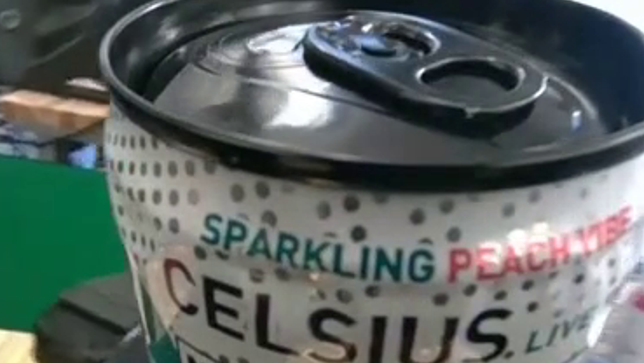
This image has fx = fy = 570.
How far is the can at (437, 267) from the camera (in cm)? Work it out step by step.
Physical span ~ 5.2 cm
Opposite edges: (133, 267), (630, 267)
Apparent span = 630 - 133 = 497 px
Distance from the camera = focal length * physical span / apparent span = 570 * 5.2 / 497 = 6.0 cm
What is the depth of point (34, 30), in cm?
17.1
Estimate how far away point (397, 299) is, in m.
0.05
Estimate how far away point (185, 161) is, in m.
0.05
